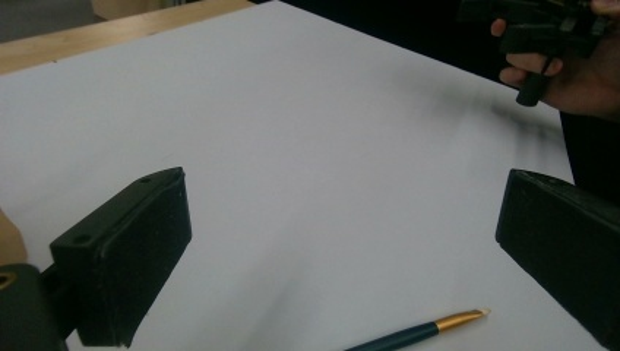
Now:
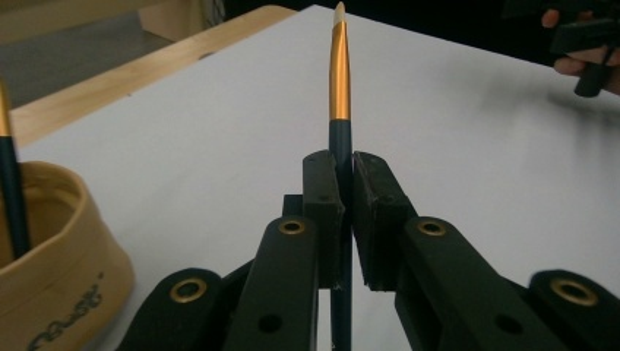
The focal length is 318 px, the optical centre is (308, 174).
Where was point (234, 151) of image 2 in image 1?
[171, 130]
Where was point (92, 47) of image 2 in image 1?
[32, 23]
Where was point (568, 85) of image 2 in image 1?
[511, 98]
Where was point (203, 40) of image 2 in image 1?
[154, 19]
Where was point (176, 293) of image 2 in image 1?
on the gripper
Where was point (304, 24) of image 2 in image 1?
[262, 15]
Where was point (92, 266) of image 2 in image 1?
out of view
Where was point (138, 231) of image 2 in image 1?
[39, 208]
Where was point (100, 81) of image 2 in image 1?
[21, 44]
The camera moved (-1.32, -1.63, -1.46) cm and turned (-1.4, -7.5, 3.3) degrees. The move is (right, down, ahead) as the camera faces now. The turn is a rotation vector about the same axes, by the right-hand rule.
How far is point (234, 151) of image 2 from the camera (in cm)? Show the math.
Match in image 1: (171, 130)
Lens distortion: small
Without the rotation = (171, 130) rotated by (1.4, 7.5, -3.3) degrees = (215, 131)
Shift in y = 131 − 151 = -20 px
Pixels from centre = 131 − 174 = -43 px
Depth = (focal length × move down − pixels from centre × move ahead) / shift = (318 × (-1.63) − (-43) × (-1.46)) / (-20) = (-518.34 − 62.78) / (-20) = -581.12 / (-20) = 29.1 cm
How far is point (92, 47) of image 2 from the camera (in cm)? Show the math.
Match in image 1: (32, 23)
Lens distortion: small
Without the rotation = (32, 23) rotated by (1.4, 7.5, -3.3) degrees = (88, 42)
Shift in y = 42 − 47 = -5 px, too small to triangulate
Depth ≈ 185.0 cm
